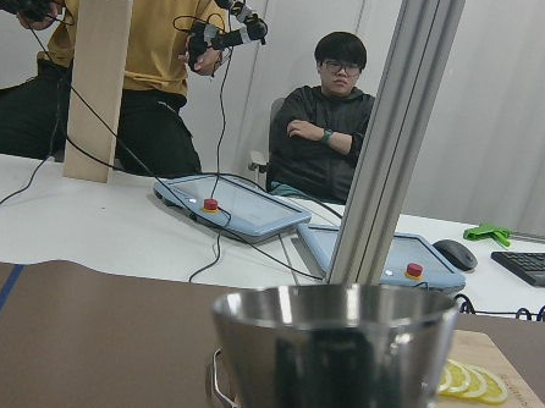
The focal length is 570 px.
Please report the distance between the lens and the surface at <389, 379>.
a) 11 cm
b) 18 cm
b

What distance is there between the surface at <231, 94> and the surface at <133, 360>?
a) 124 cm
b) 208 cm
b

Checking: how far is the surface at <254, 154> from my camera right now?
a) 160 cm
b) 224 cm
b

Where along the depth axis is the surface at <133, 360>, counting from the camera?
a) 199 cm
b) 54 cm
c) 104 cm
b

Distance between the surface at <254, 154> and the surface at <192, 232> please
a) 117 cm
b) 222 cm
a

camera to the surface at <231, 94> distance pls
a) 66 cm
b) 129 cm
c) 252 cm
c

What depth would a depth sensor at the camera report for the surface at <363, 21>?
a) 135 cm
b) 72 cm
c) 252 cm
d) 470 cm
c

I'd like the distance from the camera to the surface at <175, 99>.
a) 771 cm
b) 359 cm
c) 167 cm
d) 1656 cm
c

